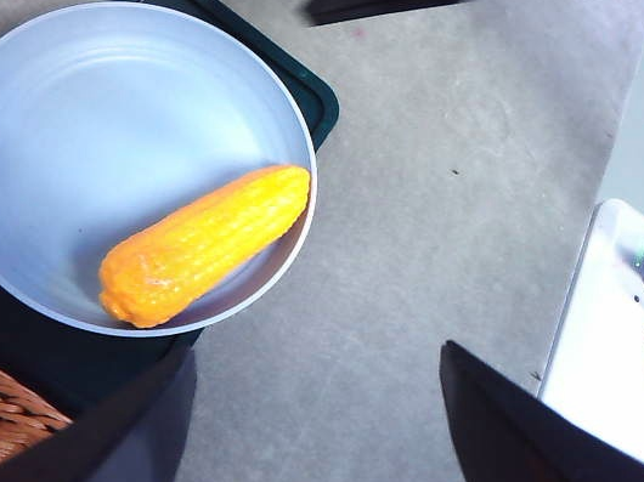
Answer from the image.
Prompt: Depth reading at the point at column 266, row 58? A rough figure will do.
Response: That's 391 millimeters.

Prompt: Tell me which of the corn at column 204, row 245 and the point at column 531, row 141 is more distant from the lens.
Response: the point at column 531, row 141

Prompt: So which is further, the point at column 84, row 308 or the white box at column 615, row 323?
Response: The white box at column 615, row 323 lies farther out.

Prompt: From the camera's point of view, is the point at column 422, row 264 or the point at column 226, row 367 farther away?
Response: The point at column 422, row 264 is further.

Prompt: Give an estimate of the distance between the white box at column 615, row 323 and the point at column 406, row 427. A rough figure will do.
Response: approx 211 millimeters

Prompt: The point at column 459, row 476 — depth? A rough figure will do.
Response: Close to 362 millimeters.

